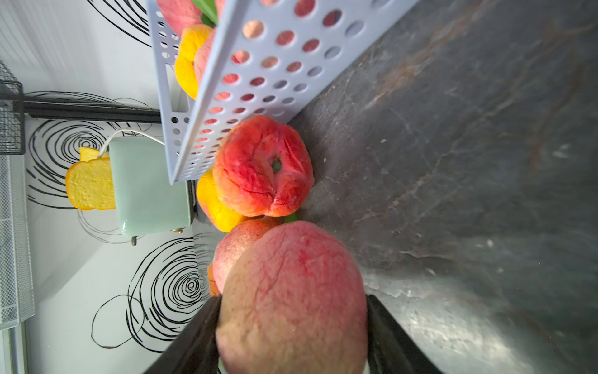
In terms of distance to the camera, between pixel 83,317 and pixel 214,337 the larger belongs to pixel 83,317.
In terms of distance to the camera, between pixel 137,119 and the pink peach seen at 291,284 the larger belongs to pixel 137,119.
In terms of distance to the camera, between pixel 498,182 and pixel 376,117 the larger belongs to pixel 376,117.
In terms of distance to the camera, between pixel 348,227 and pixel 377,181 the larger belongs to pixel 348,227.
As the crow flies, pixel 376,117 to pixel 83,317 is 0.828 m.
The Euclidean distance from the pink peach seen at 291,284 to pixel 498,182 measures 0.087 m.
